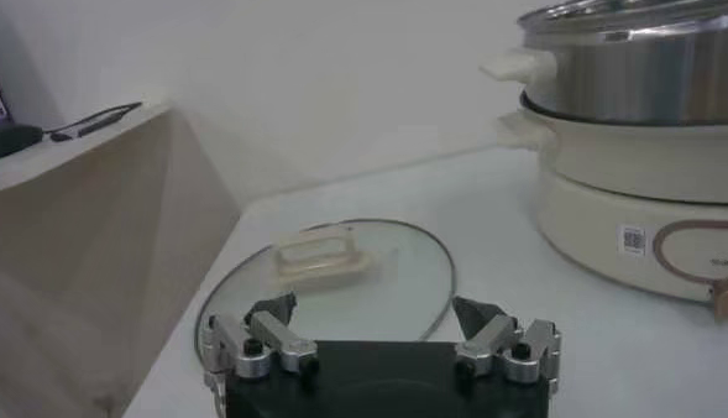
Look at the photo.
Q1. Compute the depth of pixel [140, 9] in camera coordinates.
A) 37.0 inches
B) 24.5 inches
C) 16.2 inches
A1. B

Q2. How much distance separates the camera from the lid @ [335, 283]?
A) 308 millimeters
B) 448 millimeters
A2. B

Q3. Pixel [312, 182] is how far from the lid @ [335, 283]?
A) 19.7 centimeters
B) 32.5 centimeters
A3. B

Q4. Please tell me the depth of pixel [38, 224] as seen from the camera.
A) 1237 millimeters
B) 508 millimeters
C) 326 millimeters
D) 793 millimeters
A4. D

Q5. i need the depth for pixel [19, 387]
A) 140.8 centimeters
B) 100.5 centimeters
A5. B

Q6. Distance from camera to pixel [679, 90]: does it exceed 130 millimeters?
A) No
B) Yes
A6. B

